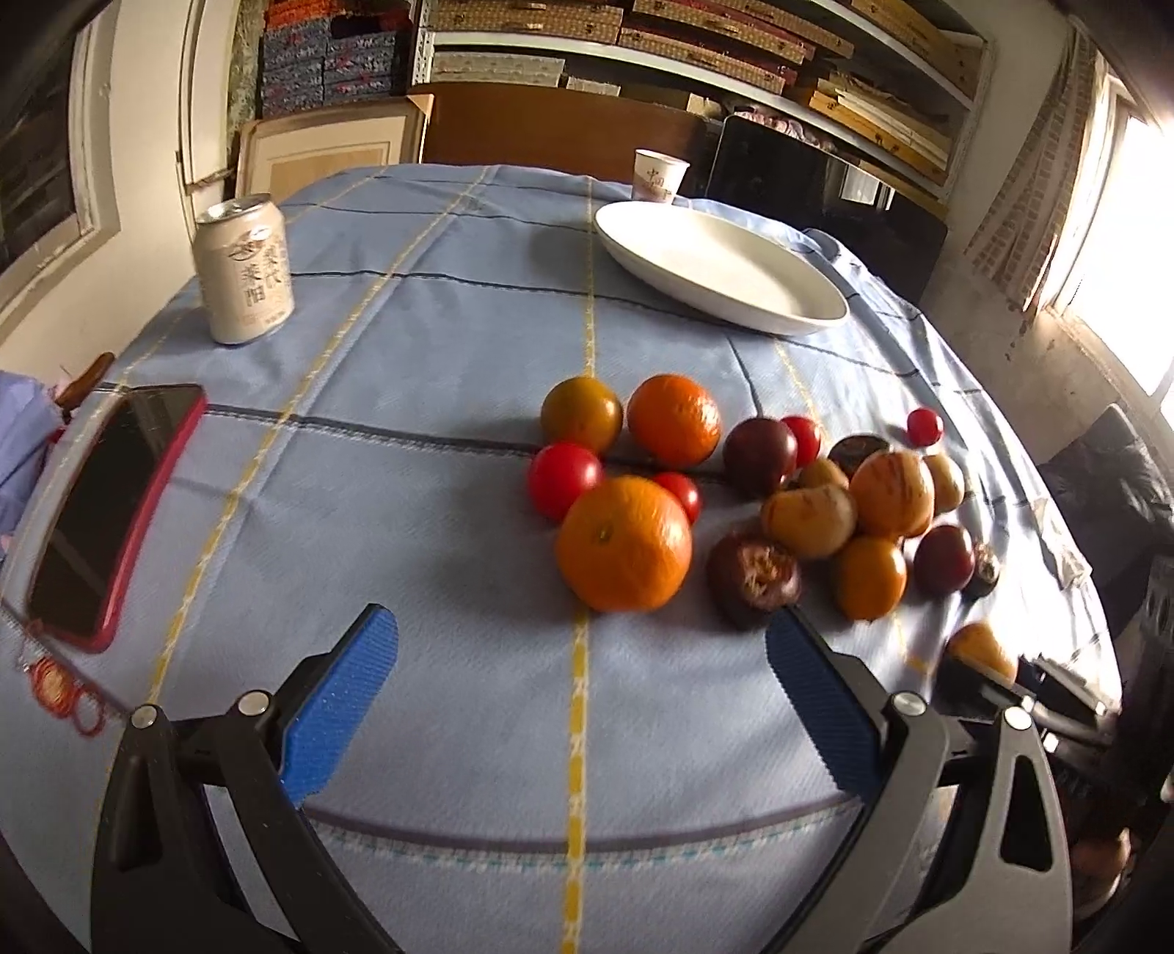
Prompt: What are the camera-frame x, y, z coordinates of the cup, in cm? The axes are x right, y up, z backward.
Response: (10.0, 39.8, -47.4)

